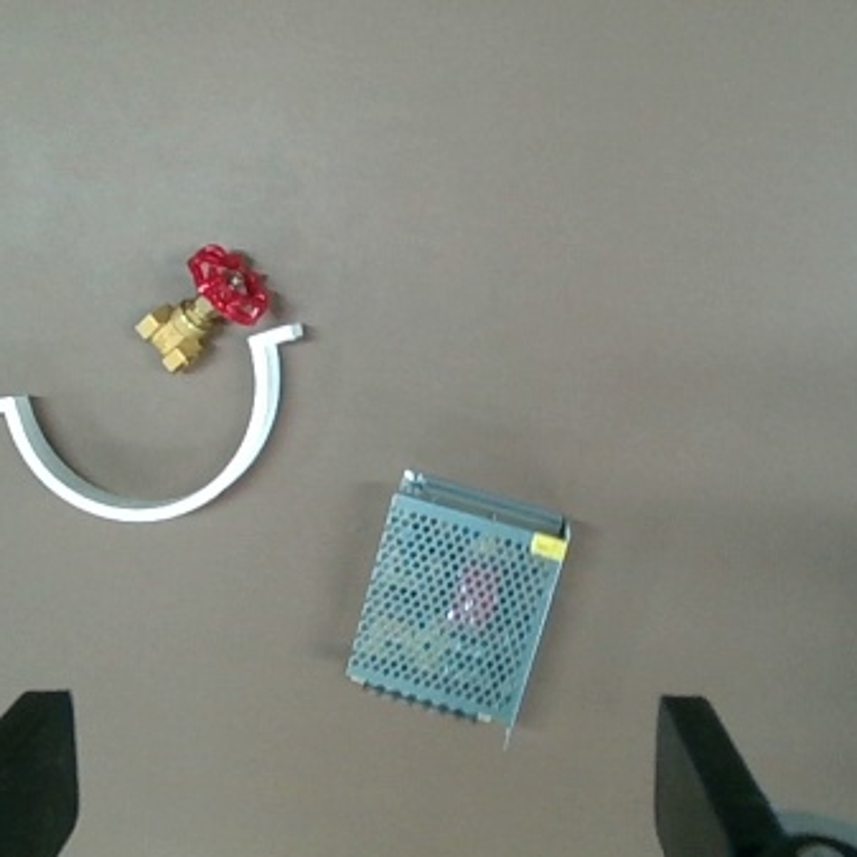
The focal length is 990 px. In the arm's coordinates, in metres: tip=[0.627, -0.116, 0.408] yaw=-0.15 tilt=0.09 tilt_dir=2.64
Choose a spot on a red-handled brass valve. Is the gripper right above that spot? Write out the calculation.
Red-handled brass valve: at (230, 291)
Where the gripper would land: (471, 443)
Gap right in the picture ~ -0.128 m
Gap up in the picture ~ 0.090 m
Picture right, in the arm's axes = (cos(yaw), sin(yaw)) = (cos(-0.15), sin(-0.15)) = (0.989, -0.149)
Picture up, in the arm's axes = (-sin(yaw), cos(yaw)) = (0.149, 0.989)
Move = gap right * picture right + gap up * picture up = -0.128 * (0.989, -0.149) + 0.090 * (0.149, 0.989) = (-0.113, 0.108) m
New position = tip + move = (0.627, -0.116) + (-0.113, 0.108) = (0.514, -0.008) m
Length of the move = sqrt((-0.113)**2 + 0.108**2) = 0.156 m
Lined up (within 0.02 m)? 0.156 >= 0.02, so no
